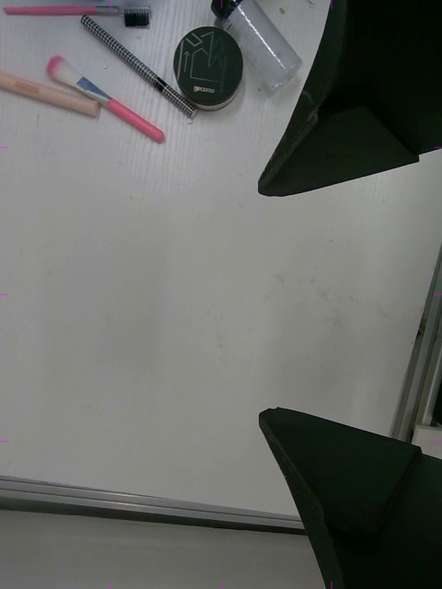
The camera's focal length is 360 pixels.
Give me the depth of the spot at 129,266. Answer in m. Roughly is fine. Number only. 0.37
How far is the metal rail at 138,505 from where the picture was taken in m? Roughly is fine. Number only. 0.43
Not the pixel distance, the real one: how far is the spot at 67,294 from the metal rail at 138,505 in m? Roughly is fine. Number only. 0.27
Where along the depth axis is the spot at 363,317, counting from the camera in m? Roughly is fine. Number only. 0.39
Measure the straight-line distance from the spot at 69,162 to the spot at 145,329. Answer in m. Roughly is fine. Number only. 0.18
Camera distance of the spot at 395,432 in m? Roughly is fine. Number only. 0.41
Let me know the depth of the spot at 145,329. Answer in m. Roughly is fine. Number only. 0.39
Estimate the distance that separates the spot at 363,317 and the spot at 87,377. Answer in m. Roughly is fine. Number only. 0.31
